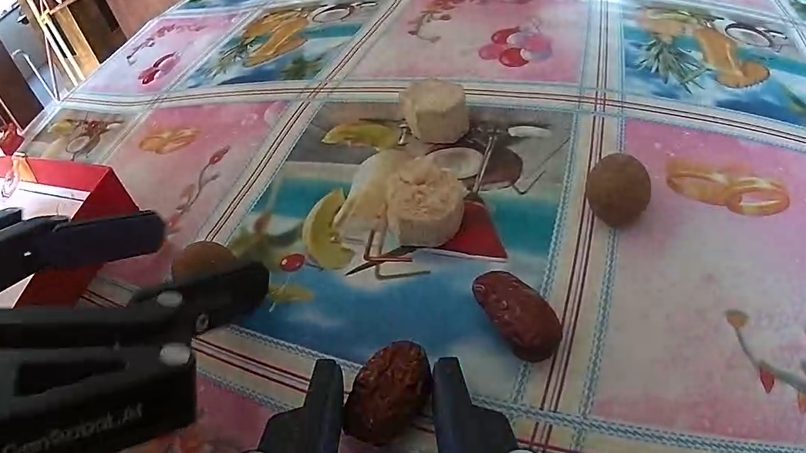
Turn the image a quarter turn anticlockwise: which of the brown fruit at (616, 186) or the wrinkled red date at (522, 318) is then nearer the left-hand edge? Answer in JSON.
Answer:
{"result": "the brown fruit"}
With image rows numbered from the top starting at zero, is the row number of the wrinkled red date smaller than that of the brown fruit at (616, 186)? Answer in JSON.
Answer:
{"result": "no"}
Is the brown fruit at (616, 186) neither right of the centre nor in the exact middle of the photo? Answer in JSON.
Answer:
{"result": "no"}
